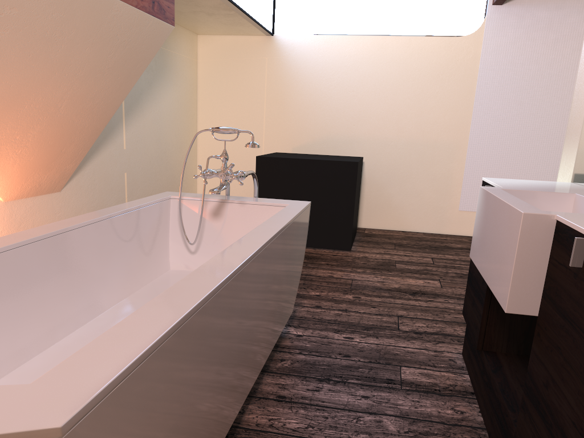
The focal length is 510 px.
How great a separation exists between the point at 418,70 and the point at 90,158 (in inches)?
126

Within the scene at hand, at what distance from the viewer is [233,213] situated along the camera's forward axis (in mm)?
2560

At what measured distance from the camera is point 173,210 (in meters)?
2.61

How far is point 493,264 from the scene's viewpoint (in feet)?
4.93

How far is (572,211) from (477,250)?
0.35 metres

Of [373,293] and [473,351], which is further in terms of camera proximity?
[373,293]

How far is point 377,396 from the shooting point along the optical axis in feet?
6.65

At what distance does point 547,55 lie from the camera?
4733 mm

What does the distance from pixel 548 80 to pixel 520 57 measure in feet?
1.13

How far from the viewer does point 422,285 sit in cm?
348

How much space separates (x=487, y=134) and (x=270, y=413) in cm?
405

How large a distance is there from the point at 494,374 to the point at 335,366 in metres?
0.70

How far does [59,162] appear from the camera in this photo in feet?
9.72

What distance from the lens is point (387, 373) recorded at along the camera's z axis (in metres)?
2.22

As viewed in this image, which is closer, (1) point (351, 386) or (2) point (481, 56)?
(1) point (351, 386)

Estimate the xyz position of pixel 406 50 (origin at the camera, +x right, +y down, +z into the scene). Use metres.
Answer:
(1.13, -1.85, 4.96)

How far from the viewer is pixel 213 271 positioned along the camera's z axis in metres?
1.31

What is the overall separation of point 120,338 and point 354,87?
466cm

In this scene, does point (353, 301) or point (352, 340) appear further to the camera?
point (353, 301)

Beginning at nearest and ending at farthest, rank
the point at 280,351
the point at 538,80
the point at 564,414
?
the point at 564,414 → the point at 280,351 → the point at 538,80

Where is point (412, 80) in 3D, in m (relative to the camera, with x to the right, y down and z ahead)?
(1.19, -1.57, 5.01)

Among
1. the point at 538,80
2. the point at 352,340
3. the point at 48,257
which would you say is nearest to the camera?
the point at 48,257

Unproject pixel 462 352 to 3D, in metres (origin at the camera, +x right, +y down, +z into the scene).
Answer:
(0.82, 0.54, 2.43)
